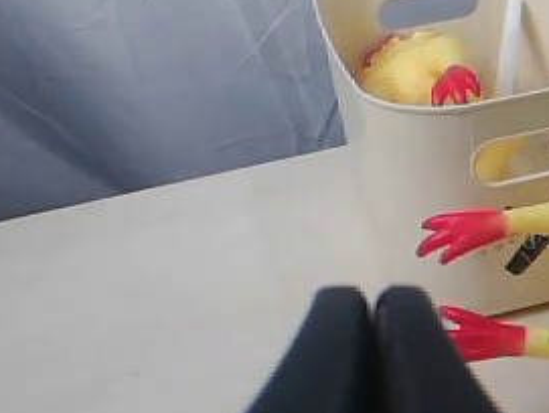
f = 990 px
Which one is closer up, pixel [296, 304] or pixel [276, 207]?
Pixel [296, 304].

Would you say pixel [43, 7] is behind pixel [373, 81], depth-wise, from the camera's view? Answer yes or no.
Yes.

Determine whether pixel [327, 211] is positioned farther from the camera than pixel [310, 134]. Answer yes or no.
No.

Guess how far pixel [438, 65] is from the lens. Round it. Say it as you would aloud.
Sixty centimetres.

